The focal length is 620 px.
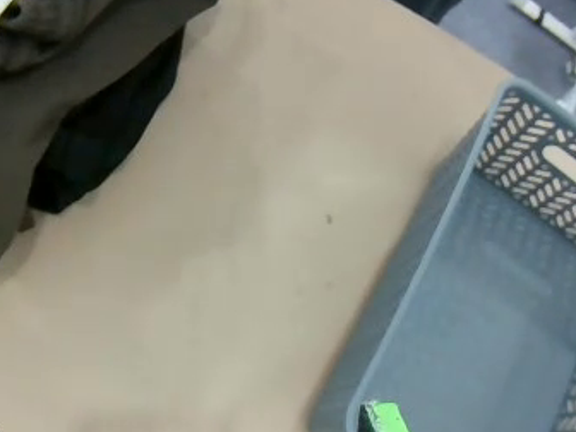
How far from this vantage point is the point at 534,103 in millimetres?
457

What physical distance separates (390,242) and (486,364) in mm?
132

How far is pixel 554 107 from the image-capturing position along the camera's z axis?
455 mm

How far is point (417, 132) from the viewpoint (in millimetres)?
563

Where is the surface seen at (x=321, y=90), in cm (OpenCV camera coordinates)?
(3.1, -11.3, 55.3)

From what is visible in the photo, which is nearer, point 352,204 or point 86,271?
point 86,271

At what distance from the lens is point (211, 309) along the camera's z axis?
0.465 m

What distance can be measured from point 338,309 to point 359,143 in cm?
14.9

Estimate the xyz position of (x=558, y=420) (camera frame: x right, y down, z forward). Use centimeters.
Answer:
(24.2, 17.3, 49.5)

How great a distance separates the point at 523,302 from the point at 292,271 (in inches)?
8.39

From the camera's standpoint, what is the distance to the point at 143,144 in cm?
49.5

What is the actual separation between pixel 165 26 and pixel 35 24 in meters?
0.112

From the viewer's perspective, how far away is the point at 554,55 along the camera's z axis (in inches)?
74.51

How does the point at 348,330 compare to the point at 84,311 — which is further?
the point at 348,330

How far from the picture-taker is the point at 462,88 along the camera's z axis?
59.5 centimetres

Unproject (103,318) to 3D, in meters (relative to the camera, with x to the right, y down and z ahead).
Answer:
(-0.136, 0.075, 0.443)

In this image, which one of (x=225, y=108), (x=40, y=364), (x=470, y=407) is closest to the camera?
(x=40, y=364)

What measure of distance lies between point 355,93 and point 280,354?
24.5 centimetres

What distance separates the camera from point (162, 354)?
0.445 m

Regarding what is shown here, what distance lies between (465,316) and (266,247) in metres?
0.178

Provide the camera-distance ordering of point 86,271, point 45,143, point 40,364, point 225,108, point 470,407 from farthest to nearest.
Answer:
point 225,108, point 470,407, point 86,271, point 40,364, point 45,143

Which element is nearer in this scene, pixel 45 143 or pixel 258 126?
pixel 45 143

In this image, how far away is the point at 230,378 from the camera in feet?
1.478
